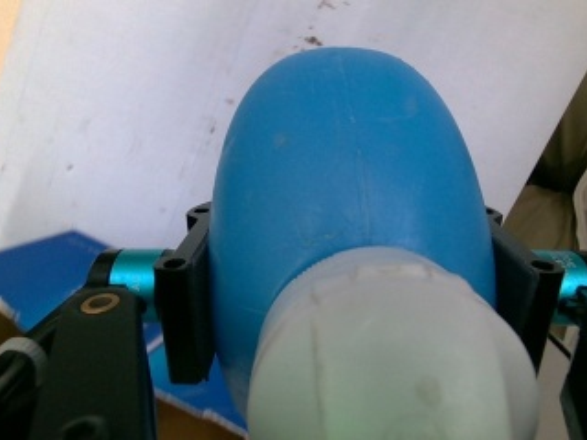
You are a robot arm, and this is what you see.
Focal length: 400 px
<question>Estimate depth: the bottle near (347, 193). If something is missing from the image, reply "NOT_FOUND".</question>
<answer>8.0 centimeters</answer>
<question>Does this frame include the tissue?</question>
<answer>no</answer>
